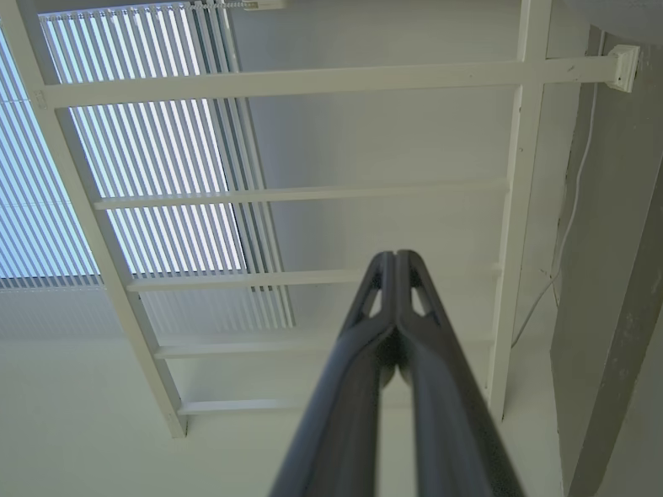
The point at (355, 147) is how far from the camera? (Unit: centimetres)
96.2 centimetres
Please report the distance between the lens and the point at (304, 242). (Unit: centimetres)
110.8 centimetres
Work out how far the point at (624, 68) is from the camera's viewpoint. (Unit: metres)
0.588 metres
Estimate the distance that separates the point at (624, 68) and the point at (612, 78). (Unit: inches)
1.0 inches
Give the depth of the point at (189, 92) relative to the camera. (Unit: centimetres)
69.5 centimetres
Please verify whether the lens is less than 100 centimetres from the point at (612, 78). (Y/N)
Y
